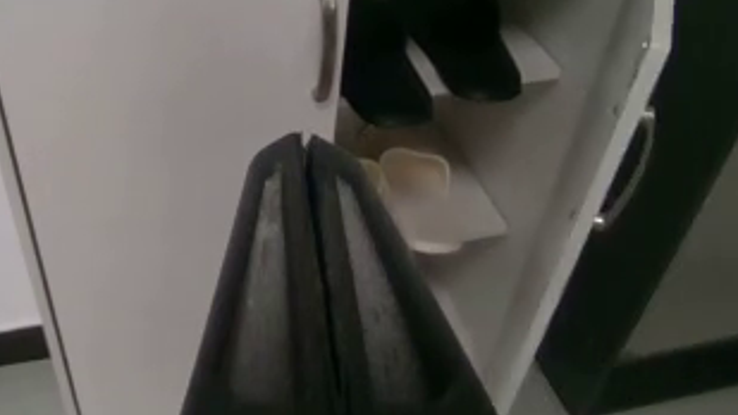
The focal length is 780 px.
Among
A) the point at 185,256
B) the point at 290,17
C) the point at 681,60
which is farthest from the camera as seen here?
the point at 681,60

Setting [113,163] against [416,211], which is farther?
[416,211]

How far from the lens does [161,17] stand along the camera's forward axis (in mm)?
470

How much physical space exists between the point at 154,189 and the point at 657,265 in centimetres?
56.7

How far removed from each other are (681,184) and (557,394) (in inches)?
16.22

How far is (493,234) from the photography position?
86.8cm

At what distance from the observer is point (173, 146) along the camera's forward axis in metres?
0.542

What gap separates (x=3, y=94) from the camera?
18.08 inches

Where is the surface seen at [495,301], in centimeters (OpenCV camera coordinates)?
(13.7, 10.6, 92.0)

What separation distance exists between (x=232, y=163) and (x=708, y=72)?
0.470m

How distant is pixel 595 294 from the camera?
0.996m

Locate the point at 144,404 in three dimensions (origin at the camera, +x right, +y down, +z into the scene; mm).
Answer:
(-223, 195, 750)

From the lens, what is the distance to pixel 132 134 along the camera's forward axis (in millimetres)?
520

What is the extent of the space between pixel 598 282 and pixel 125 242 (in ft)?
1.998

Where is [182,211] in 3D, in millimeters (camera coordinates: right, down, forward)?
(-145, 3, 589)

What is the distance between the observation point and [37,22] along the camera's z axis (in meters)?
0.437

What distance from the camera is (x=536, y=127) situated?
0.794 metres

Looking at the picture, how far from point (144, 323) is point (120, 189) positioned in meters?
0.164

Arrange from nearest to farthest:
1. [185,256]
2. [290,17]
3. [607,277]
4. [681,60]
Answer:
[290,17] → [185,256] → [681,60] → [607,277]

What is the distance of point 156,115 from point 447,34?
1.074 feet

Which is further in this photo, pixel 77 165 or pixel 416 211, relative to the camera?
pixel 416 211

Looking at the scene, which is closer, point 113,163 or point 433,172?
point 113,163

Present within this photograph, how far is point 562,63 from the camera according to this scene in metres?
0.735
